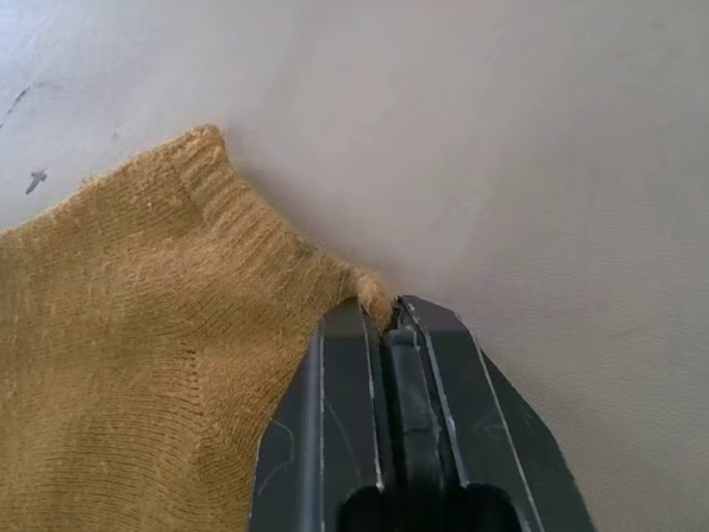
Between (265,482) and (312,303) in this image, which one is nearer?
(265,482)

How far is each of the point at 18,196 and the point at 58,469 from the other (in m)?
0.09

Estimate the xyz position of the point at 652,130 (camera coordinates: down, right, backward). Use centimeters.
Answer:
(-2.5, 5.6, -10.6)

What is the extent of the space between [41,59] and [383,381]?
0.18 metres

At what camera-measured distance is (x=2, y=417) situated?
0.378 ft

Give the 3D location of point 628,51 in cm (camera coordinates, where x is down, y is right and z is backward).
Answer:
(-4.3, 5.5, -11.2)

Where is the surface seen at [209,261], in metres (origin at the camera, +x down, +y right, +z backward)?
(-0.001, -0.029, -0.107)

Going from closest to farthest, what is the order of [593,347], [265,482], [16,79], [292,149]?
[265,482], [593,347], [292,149], [16,79]

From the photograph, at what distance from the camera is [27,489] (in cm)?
10.6

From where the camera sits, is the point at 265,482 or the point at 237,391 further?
the point at 237,391

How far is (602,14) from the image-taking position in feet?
0.38

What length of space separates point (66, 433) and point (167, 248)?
4.2 cm

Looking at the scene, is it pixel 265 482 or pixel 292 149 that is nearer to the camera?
pixel 265 482

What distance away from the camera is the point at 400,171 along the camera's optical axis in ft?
0.39

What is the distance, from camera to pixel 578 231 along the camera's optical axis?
0.338ft

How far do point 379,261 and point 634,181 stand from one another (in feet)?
0.16

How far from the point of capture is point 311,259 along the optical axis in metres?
0.10

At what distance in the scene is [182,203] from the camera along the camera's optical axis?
0.11 meters

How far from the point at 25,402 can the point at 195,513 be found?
0.05 metres

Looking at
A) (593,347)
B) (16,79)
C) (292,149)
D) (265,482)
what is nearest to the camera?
(265,482)

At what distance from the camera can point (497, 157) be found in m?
0.11

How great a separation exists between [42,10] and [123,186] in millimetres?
124

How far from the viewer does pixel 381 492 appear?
56 mm
